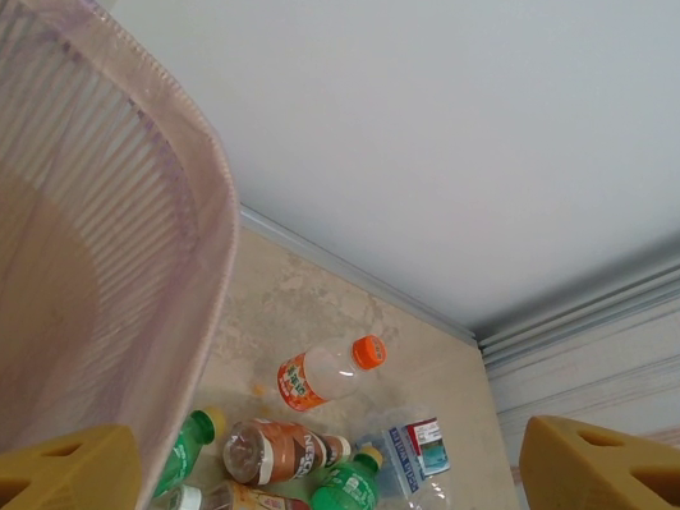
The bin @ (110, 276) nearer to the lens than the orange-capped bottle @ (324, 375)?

yep

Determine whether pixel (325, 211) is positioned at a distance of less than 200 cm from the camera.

yep

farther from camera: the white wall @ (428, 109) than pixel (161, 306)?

yep

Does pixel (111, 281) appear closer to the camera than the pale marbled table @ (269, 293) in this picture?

yep

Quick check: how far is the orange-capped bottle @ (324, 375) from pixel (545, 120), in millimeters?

around 470 mm

